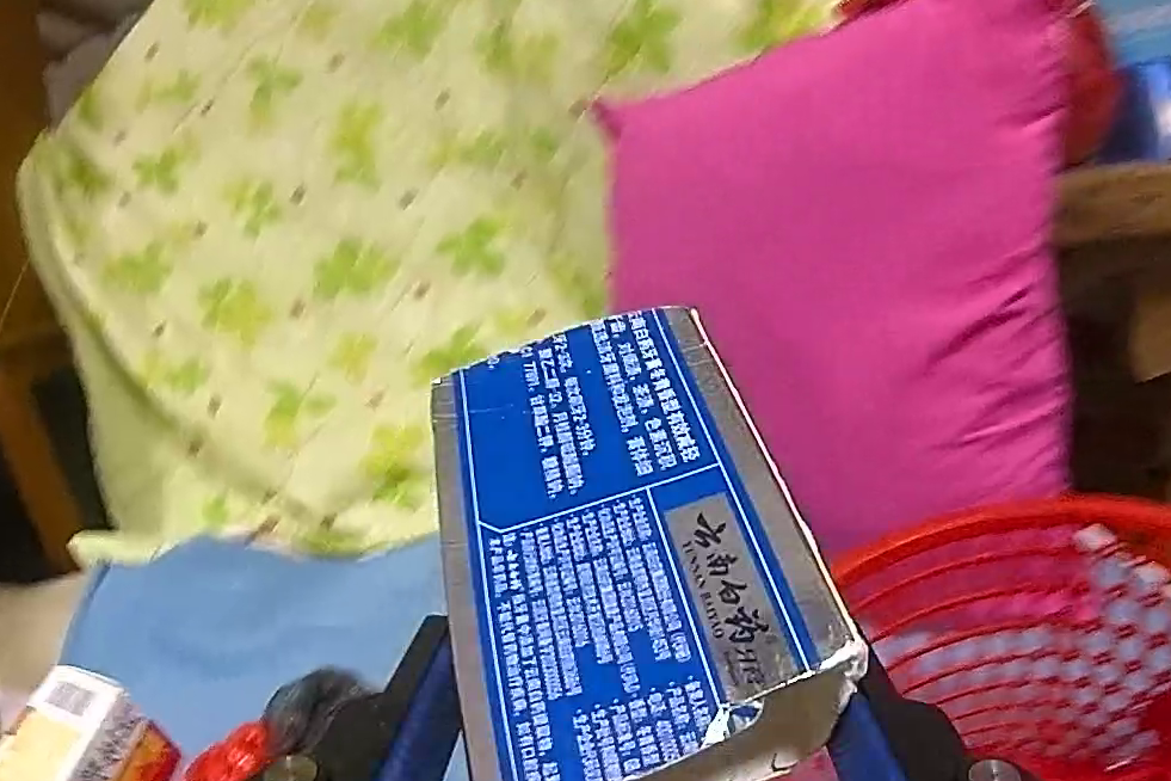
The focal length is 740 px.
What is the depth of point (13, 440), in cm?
85.1
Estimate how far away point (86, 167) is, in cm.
93.8
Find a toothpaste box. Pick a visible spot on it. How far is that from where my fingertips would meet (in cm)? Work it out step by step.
Where the fingertips would meet: pixel (638, 639), depth ~ 12.9 cm
Toothpaste box: pixel (657, 641), depth ~ 9.6 cm
Forward = object depth - fingertip depth = 9.6 - 12.9 = -3.3 cm
Right of the fingertips ~ 0.2 cm
Down from the fingertips ~ -0.9 cm
Straight-line distance = sqrt(forward**2 + right**2 + down**2) = sqrt((-3.3)**2 + 0.2**2 + (-0.9)**2) = 3.4 cm
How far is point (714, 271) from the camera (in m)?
0.435
